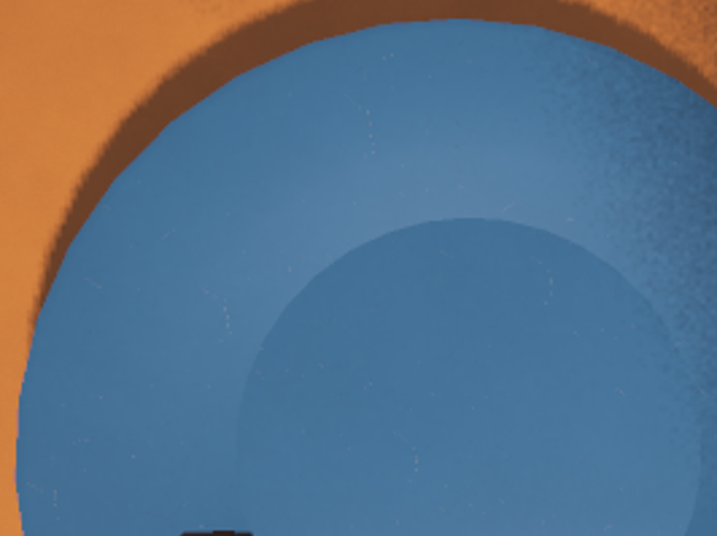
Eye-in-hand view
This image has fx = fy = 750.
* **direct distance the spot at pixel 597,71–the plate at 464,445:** 12 cm.
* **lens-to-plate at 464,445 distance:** 24 cm.
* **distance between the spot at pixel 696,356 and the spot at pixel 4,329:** 22 cm.
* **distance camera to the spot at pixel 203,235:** 25 cm.
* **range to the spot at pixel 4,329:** 26 cm.
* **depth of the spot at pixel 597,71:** 24 cm.
